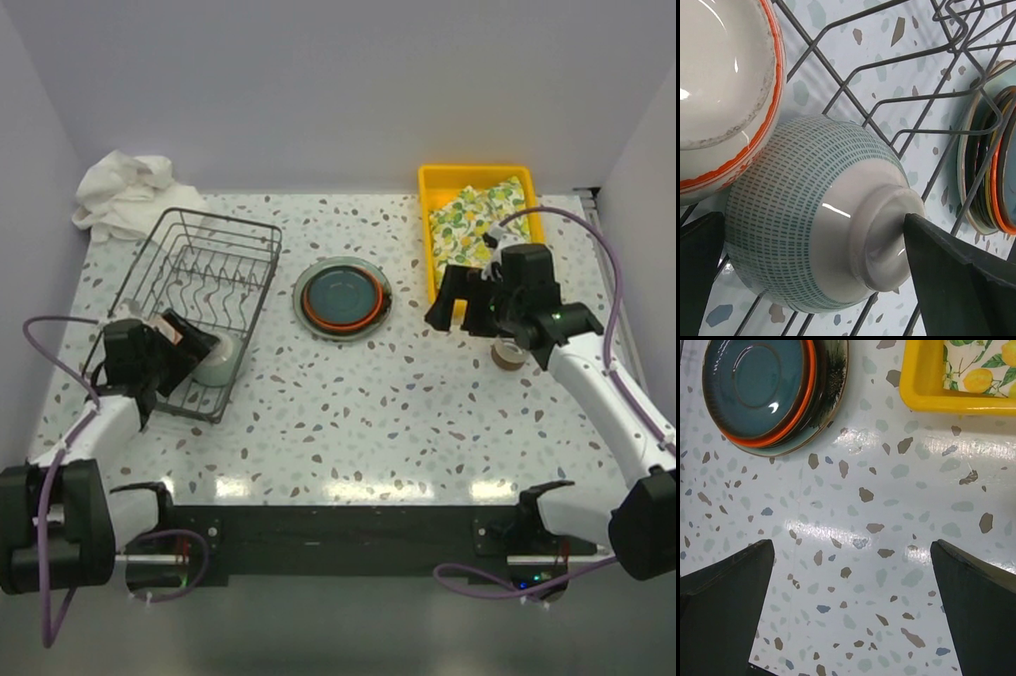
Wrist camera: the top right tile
- depth reading for the small checked bowl at (797,214): 12.2 centimetres.
- the small checked bowl at (797,214) aperture needed: 7.9 centimetres.
